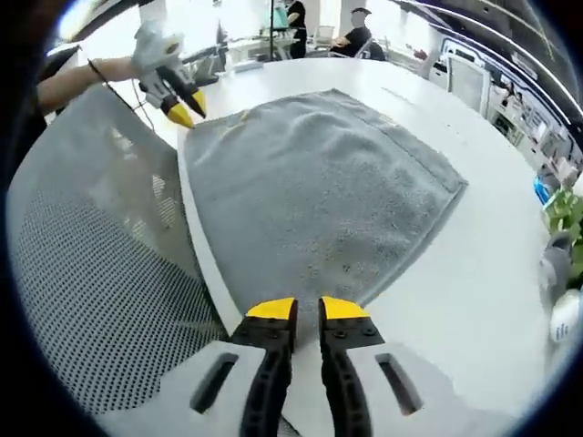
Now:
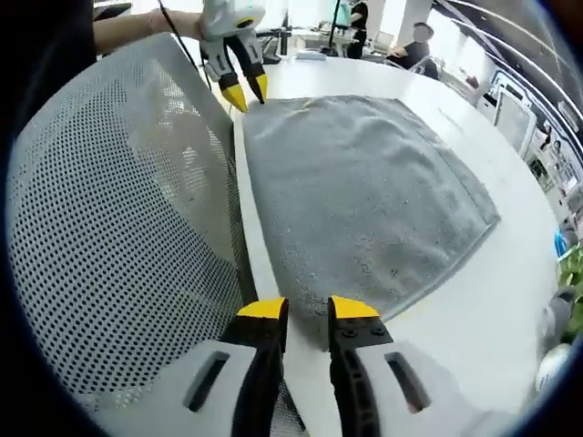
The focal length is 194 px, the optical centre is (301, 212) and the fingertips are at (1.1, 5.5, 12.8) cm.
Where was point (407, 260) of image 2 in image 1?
[360, 253]
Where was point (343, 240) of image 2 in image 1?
[286, 248]
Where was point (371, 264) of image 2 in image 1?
[318, 265]
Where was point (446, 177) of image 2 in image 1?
[395, 155]
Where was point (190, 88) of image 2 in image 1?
[131, 131]
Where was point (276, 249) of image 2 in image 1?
[225, 268]
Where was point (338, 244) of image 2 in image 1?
[281, 252]
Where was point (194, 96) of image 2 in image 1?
[135, 138]
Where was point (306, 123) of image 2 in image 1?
[241, 137]
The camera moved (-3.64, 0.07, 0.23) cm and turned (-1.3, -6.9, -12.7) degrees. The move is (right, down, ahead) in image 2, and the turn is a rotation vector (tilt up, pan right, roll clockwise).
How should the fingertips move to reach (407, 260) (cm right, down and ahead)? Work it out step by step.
Same point in image 1: (360, 253)
Lens distortion: too large to triangulate
Depth by eye: about 15.8 cm
Right of the camera: about 9.9 cm
Down from the camera: about 4.6 cm
From the fingertips = (right, down, depth) - fingertips = (9.9, 4.6, 15.8) - (1.1, 5.5, 12.8) = (8.8, -0.9, 3.0) cm
Would the fingertips close on that exact spot? no
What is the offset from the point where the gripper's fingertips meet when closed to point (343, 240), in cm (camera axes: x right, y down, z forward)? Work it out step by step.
Same point in image 1: (286, 248)
Lens distortion: small
Corrected for the turn = (286, 248) rotated by (1.3, 6.9, 12.7) degrees = (302, 242)
Parallax in x = 302 - 343 = -41 px
Pixels from centre = 302 - 301 = 1 px
Depth = (focal length * move right - pixels from centre * move ahead) / parallax = (194 * (-3.64) - 1 * 0.23) / (-41) = (-706.16 - 0.23) / (-41) = -706.39 / (-41) = 17.2 cm
Right of the camera = (x - centre x) * depth / focal length = (343 - 301) * 17.2 / 194 = 3.7 cm
Down from the camera = (y - centre y) * depth / focal length = (240 - 212) * 17.2 / 194 = 2.5 cm
From the fingertips = (right, down, depth) - fingertips = (3.7, 2.5, 17.2) - (1.1, 5.5, 12.8) = (2.6, -3.0, 4.4) cm
Would the fingertips close on that exact spot? no
